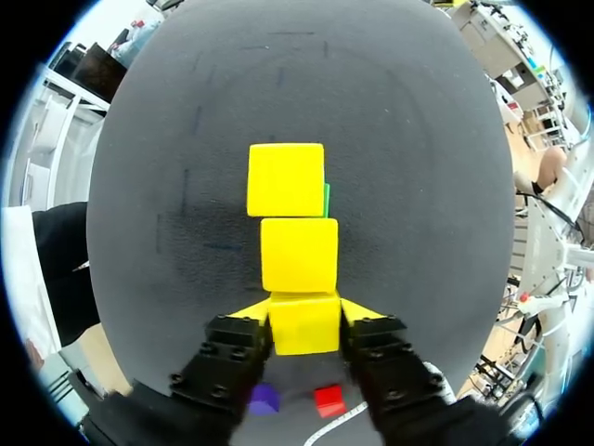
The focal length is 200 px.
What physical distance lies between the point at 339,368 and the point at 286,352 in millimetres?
138

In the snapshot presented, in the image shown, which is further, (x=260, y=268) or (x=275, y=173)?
(x=260, y=268)

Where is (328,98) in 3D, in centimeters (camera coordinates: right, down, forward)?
(2.2, -12.7, 16.2)

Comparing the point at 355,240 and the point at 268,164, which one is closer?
the point at 268,164

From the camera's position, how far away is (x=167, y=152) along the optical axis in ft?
0.511

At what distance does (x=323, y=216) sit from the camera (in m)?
0.084

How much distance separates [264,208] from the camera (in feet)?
0.254

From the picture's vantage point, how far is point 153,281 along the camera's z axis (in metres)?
0.159

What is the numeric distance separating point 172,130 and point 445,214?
0.308m

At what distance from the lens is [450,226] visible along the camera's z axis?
173mm

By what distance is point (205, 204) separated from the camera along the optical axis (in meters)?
0.161

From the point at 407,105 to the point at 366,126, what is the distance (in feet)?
0.225

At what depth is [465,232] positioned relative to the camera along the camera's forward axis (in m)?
0.175

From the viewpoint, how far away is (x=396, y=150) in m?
0.167

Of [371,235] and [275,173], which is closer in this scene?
[275,173]

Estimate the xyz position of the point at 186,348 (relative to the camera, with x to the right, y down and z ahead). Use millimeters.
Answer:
(-140, 143, 164)

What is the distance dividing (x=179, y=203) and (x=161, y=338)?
17.0 cm

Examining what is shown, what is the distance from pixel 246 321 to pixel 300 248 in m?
0.041

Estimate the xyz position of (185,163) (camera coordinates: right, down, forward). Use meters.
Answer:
(-0.118, -0.063, 0.158)

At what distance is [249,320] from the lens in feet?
0.256

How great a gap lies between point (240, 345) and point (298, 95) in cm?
20.2
